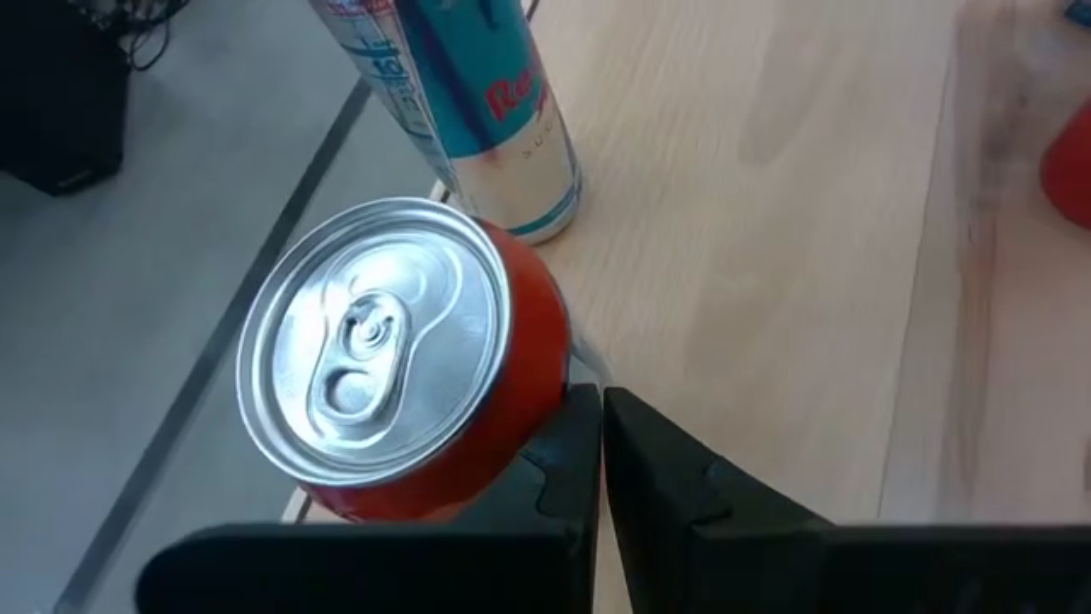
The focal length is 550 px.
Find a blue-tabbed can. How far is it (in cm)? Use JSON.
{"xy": [445, 52], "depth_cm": 14.8}
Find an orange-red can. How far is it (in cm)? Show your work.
Location: (406, 341)
Endpoints: (292, 475), (508, 236)
Apparent size = √((508 − 292)² + (475 − 236)²) = 322 px
Physical size ≈ 5.6 cm
Depth = focal length × physical size / apparent size = 550 × 5.6 / 322 = 9.6 cm
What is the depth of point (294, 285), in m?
0.110
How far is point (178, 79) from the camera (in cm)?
193.7
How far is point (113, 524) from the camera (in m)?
1.338
